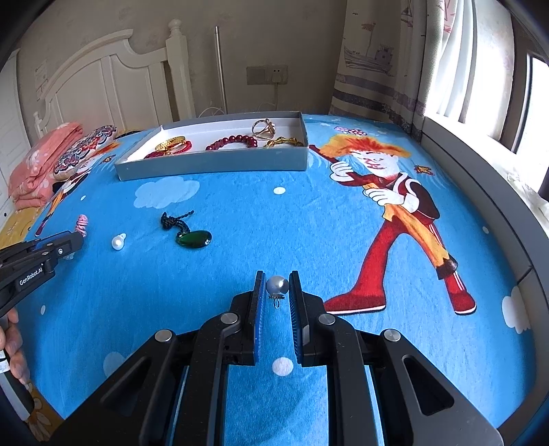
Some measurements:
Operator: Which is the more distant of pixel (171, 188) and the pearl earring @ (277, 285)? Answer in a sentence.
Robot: From the camera's viewpoint, the farther of pixel (171, 188) and the pearl earring @ (277, 285) is pixel (171, 188).
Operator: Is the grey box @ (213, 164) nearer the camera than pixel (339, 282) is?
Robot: no
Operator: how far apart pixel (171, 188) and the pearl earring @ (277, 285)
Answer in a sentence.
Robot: The distance from pixel (171, 188) to the pearl earring @ (277, 285) is 0.20m.
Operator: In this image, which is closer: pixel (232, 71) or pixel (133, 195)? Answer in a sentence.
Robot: Comparing how far pixel (232, 71) and pixel (133, 195) are from the camera, the nearer is pixel (133, 195).
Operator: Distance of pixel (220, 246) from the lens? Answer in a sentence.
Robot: The range from the camera to pixel (220, 246) is 0.18m.
